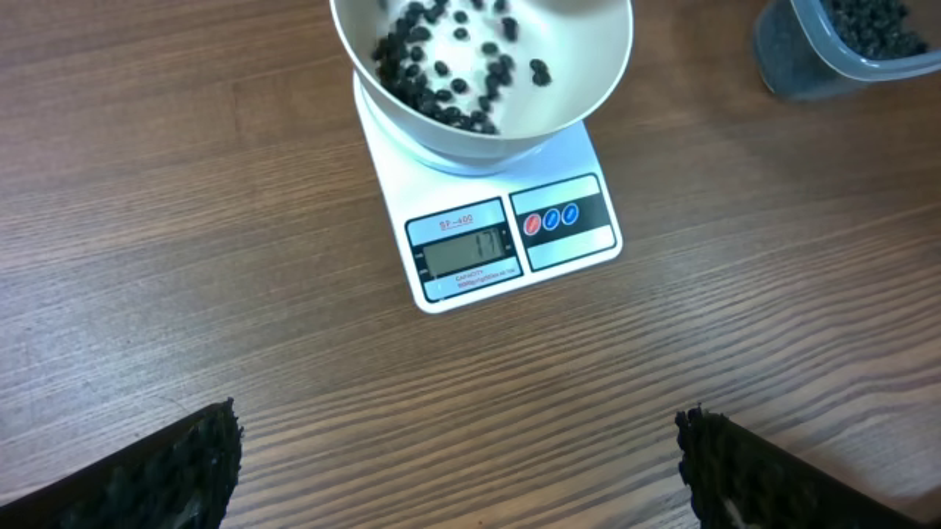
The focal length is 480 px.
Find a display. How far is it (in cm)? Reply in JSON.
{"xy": [475, 249], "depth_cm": 31.3}
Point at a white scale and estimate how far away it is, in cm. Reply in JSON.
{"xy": [502, 228], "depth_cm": 31.8}
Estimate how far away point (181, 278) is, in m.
0.296
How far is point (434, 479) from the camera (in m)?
0.299
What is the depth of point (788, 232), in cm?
38.4
